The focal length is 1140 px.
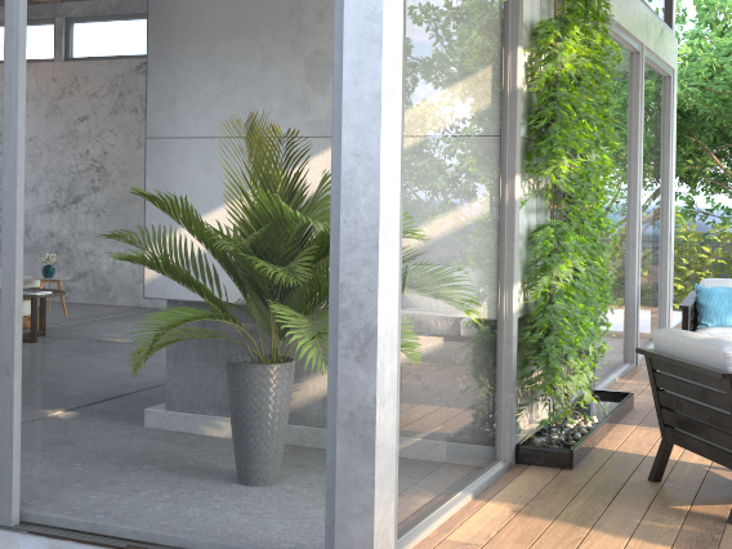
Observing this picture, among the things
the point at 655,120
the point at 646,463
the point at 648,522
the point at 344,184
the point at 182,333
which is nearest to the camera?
the point at 344,184

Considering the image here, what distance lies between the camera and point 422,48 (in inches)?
179

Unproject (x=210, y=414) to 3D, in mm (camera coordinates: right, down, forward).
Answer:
(-601, 538, 4427)

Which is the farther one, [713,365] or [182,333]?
[713,365]

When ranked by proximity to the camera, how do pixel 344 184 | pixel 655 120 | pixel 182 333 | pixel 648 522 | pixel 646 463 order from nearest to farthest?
pixel 344 184
pixel 182 333
pixel 648 522
pixel 646 463
pixel 655 120

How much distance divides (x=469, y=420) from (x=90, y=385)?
1.76 m

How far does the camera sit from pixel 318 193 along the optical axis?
420 cm

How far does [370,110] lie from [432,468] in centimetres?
165

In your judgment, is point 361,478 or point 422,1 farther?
point 422,1

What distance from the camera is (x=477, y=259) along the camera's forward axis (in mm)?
5370

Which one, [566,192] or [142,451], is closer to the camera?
[142,451]

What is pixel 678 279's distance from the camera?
15485 millimetres

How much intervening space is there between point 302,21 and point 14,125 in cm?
131

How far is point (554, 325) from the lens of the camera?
603cm

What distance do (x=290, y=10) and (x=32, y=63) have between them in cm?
120

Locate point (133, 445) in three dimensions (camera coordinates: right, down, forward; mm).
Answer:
(-929, 680, 4568)

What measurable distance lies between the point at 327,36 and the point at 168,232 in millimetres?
1000

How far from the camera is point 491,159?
5.53 m

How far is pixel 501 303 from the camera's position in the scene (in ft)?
19.0

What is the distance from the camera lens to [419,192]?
4573mm

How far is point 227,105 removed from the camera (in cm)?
433

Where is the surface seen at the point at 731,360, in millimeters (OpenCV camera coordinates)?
(1556, 361, 5005)

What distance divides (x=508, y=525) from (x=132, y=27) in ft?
8.43
